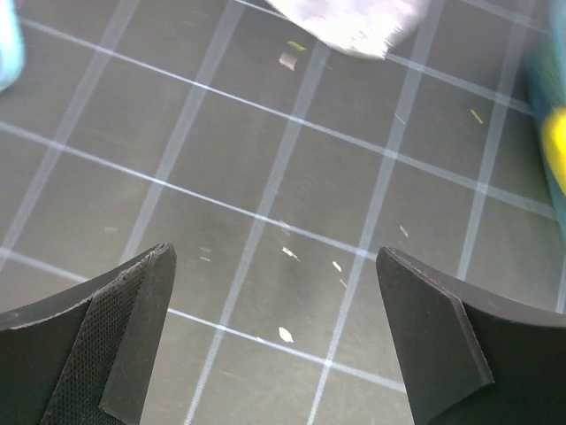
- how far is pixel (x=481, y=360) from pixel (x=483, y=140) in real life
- 36.3 centimetres.
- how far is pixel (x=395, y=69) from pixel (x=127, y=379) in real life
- 38.3 centimetres.
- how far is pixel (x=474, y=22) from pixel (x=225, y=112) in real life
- 30.7 centimetres.
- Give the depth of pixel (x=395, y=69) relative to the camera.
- 37.7 centimetres.
